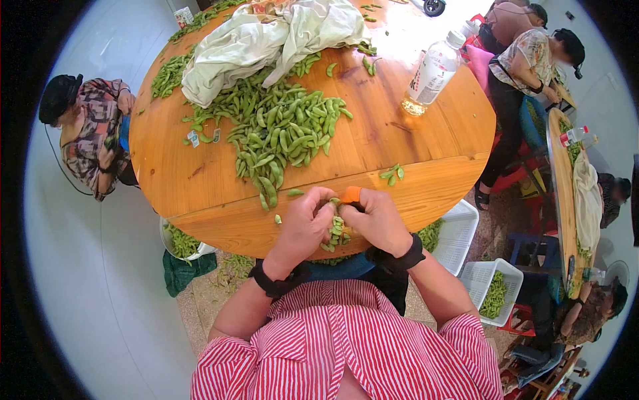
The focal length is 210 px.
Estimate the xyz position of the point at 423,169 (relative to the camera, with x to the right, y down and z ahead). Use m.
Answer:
(0.180, -0.062, 0.389)

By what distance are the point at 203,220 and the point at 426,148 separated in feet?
1.593

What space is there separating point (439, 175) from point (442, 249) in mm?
807

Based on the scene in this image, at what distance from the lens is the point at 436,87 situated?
301 mm

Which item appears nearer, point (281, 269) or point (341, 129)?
point (281, 269)

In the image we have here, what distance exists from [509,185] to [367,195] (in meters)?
1.523

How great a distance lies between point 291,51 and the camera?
12.60 inches

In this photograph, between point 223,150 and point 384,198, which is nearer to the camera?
point 384,198

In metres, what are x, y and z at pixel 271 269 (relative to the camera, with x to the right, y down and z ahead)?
(-0.087, 0.094, 0.257)

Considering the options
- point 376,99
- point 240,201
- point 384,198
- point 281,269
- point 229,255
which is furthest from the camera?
point 229,255

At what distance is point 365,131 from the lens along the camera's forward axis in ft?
1.304

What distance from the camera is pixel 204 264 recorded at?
989 millimetres

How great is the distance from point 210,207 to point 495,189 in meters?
1.638

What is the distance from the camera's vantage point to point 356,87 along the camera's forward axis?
41.5 centimetres

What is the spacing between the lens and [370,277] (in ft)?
1.647

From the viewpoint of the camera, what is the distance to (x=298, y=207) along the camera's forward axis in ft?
0.902

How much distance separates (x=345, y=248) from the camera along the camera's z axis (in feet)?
1.171

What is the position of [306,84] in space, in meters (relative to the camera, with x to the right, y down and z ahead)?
(-0.067, -0.265, 0.412)

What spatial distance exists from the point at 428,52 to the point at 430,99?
10.0 centimetres

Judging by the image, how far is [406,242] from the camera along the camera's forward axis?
0.899 feet

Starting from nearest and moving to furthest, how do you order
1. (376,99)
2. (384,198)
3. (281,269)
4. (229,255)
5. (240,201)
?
(281,269) → (384,198) → (240,201) → (376,99) → (229,255)

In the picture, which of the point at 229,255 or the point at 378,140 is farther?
the point at 229,255

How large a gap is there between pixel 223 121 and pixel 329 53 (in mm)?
317
